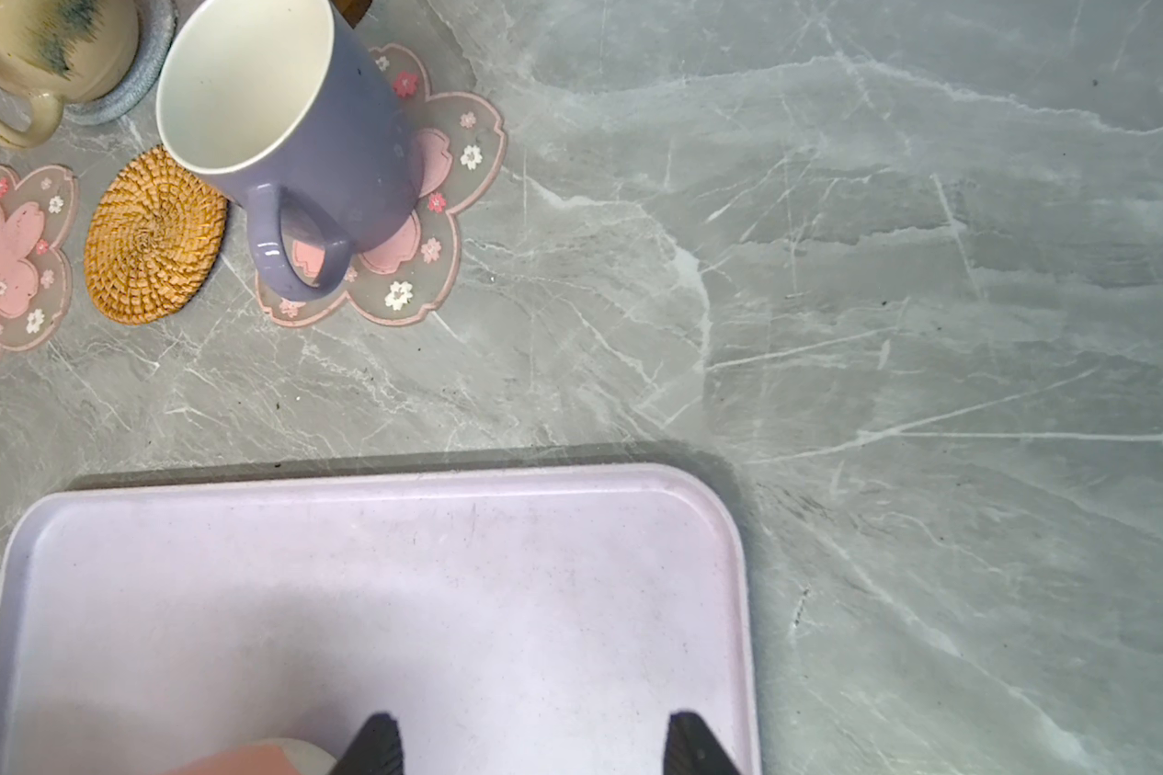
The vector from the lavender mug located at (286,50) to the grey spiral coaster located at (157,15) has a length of 20.3 centimetres.
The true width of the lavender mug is 8.0 centimetres.
